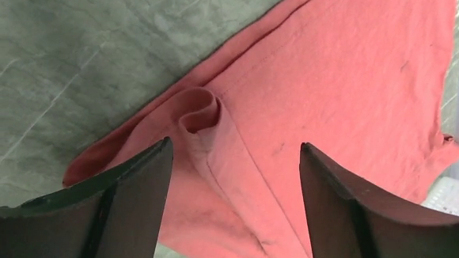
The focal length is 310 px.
distance left right from fingers to the red fabric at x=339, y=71?
Answer: Right 83 millimetres
How far in the gripper's pointing direction does the red fabric lie beyond the fingertips?
Answer: Roughly 114 millimetres
